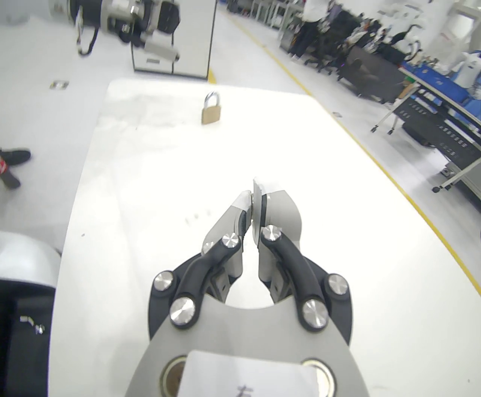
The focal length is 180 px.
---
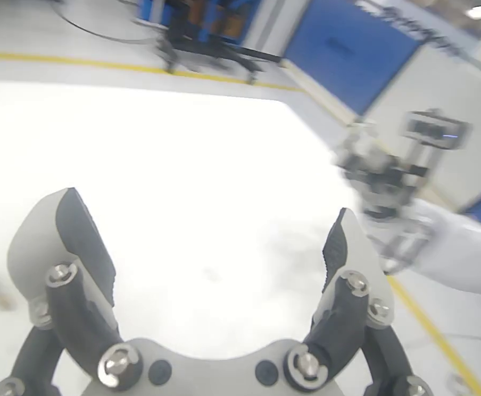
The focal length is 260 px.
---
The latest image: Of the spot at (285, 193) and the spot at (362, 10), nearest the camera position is the spot at (285, 193).
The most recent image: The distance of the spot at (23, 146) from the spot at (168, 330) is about 0.328 m.
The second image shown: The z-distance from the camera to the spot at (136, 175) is 0.400 m.
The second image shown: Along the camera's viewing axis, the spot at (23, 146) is 0.332 m out.
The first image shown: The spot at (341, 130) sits 0.509 m from the camera.
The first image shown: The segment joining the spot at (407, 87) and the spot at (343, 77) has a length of 1.281 m.
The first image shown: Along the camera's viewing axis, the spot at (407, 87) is 3.181 m out.
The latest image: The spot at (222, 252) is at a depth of 0.384 m.
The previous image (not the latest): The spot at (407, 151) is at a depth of 2.093 m.
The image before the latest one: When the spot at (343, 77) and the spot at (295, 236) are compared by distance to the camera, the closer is the spot at (295, 236).
